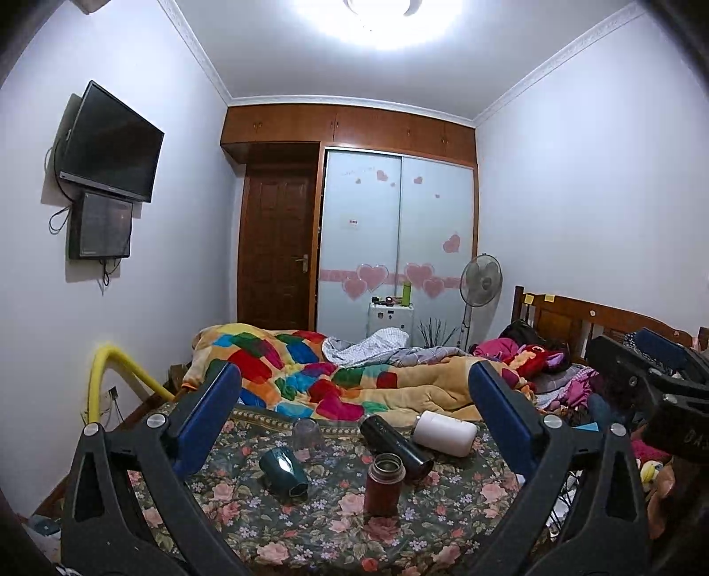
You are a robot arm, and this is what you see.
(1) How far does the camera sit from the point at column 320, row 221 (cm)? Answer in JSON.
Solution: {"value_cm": 235.8}
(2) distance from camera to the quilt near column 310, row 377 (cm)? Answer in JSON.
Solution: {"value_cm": 104.1}
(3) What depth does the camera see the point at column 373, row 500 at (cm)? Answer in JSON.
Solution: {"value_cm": 33.9}
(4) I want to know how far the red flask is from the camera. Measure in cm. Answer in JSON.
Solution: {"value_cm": 32.7}
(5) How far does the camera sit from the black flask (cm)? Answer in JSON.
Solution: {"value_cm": 47.1}
